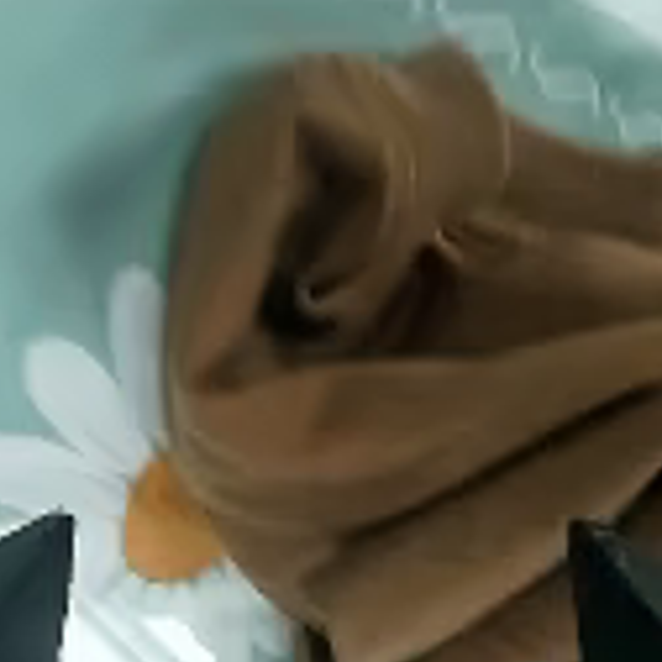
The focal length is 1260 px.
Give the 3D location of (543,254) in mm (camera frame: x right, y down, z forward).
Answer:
(47, -17, 277)

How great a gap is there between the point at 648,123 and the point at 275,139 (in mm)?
129

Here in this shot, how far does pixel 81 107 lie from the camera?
20.9 cm

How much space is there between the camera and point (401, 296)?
27.0cm

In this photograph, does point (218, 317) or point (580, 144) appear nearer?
point (218, 317)

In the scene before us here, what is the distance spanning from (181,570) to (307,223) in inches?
3.06

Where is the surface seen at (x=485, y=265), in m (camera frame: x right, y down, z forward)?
(0.034, -0.014, 0.275)

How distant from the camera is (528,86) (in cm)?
28.3

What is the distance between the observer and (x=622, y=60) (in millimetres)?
303

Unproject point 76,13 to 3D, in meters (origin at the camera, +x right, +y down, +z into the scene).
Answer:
(-0.040, -0.051, 0.202)

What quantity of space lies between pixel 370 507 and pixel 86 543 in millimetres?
57

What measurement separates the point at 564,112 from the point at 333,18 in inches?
3.10

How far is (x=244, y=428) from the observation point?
0.796 feet

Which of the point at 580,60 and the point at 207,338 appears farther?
the point at 580,60

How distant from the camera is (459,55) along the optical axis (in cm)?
26.0

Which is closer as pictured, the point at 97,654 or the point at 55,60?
the point at 55,60

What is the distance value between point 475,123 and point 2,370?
0.367 feet

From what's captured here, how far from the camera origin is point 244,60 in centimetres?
22.8

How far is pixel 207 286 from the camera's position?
0.232m

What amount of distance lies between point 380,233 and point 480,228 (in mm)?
35

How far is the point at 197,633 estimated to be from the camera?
27.4 cm
